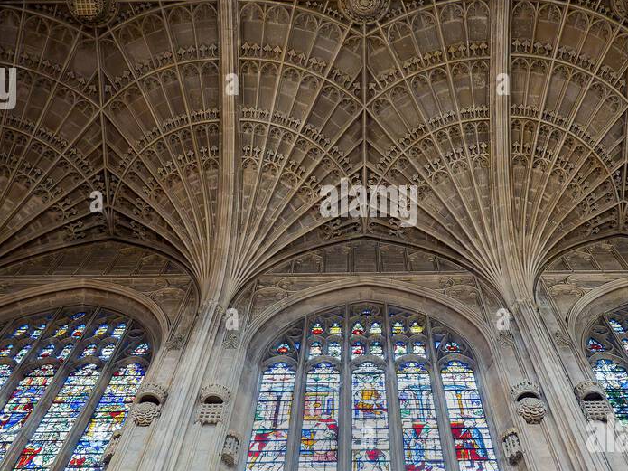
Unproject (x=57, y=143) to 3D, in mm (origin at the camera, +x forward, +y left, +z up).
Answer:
(19200, 7021, 2532)

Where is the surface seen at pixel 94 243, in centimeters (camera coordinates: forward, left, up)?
(1995, 628, -24)

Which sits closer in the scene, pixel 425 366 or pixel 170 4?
pixel 425 366

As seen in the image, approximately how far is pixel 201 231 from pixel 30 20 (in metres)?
6.99

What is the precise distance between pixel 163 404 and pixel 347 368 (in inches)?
176

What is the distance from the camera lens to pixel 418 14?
17.7m

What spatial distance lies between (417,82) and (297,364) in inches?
335

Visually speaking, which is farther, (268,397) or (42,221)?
(42,221)

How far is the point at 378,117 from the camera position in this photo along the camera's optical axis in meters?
18.8

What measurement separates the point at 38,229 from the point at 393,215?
9820mm

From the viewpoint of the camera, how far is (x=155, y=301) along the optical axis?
16.9 meters

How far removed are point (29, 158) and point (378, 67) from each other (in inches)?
391

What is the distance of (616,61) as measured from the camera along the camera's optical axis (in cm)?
1763

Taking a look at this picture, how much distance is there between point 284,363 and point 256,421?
6.84 ft

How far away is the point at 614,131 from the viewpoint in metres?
18.3

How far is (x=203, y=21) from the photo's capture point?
1810 centimetres

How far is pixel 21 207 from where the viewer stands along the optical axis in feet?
62.4

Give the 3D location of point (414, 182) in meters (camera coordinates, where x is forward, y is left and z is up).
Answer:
(19.16, -2.91, 1.53)

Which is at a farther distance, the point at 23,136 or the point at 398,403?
the point at 23,136

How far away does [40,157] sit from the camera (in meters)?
19.2

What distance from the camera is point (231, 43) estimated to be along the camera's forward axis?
1787 centimetres
